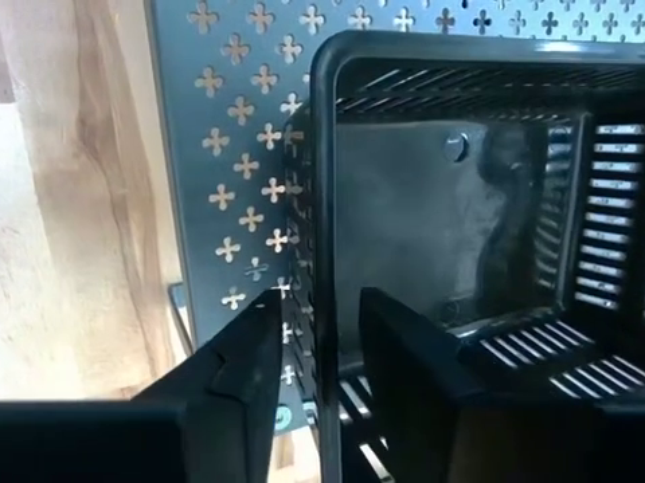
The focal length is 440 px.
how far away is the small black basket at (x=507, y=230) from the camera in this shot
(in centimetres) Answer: It's about 18.4 centimetres away.
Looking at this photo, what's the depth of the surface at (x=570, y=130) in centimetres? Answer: Estimated at 18.1 centimetres.
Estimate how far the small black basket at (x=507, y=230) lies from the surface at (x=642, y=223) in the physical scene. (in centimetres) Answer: Around 4.8 centimetres, point to point.
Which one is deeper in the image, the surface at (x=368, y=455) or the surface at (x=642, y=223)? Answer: The surface at (x=642, y=223).
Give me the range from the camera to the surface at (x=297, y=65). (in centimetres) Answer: Approximately 12.7 centimetres.
